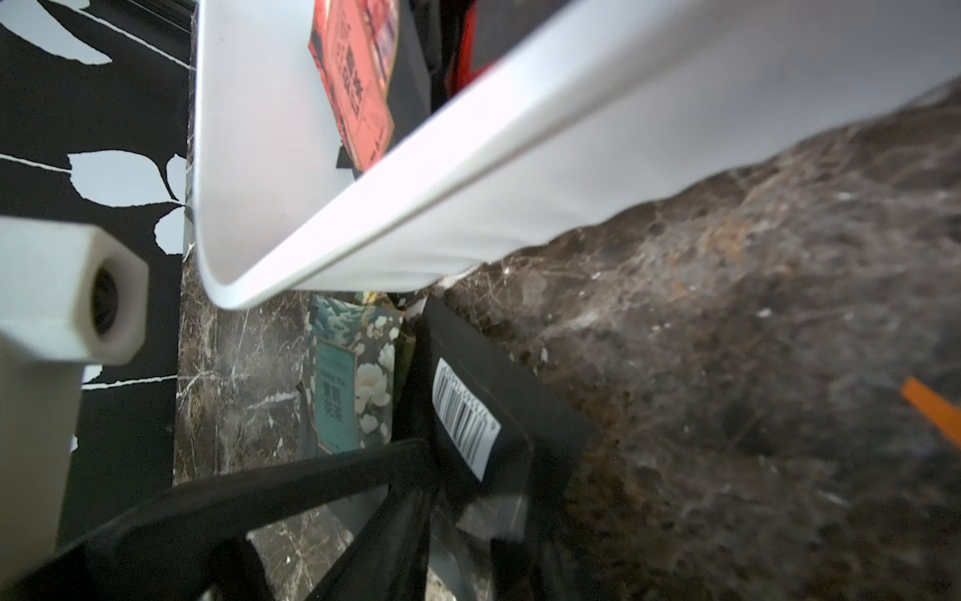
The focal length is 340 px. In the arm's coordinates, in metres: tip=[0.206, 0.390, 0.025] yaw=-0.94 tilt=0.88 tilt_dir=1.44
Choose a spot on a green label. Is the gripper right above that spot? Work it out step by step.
Green label: pixel (335, 359)
Going straight down, the gripper lands at: (476, 501)
Offset right in the picture ≈ -0.073 m
Offset up in the picture ≈ 0.034 m
Picture right, in the arm's axes = (cos(yaw), sin(yaw)) = (cos(-0.94), sin(-0.94)) = (0.590, -0.808)
Picture up, in the arm's axes = (-sin(yaw), cos(yaw)) = (0.808, 0.590)
Move = offset right · picture right + offset up · picture up = -0.073 · (0.590, -0.808) + 0.034 · (0.808, 0.590) = (-0.016, 0.079) m
Goal = tip + move = (0.206, 0.390) + (-0.016, 0.079) = (0.190, 0.469) m
Length of the move = √((-0.016)² + 0.079²) = 0.081 m
Lined up (within 0.02 m)? 0.081 ≥ 0.02, so no
